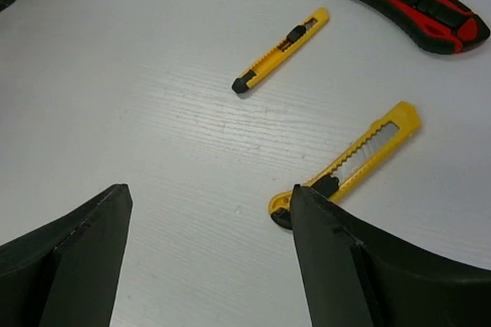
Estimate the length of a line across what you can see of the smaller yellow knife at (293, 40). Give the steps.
True size ≈ 10.1 cm
Opposite edges: (235, 92), (327, 11)
Size in the image = √((327 − 235)² + (92 − 11)²) = 123 px
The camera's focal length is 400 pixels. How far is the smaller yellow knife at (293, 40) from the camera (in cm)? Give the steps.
Distance = focal length × true size / size in the image = 400 × 10.1 / 123 = 32.8 cm
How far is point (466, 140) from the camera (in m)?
0.267
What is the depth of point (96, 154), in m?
0.367
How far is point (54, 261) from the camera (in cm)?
8.1
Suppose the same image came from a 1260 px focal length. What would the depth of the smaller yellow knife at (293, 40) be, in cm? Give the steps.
Distance = focal length × true size / size in the image = 1260 × 10.1 / 123 = 103.5 cm
